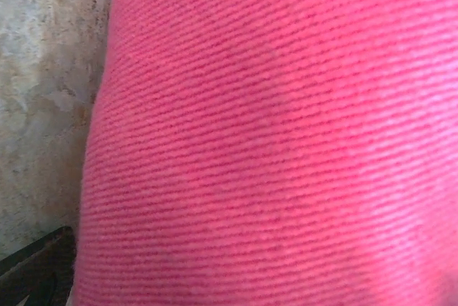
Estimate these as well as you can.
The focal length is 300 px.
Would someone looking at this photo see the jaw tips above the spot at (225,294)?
yes
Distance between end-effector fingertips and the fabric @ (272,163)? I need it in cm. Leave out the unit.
5.1
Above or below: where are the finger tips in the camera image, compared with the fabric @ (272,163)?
below
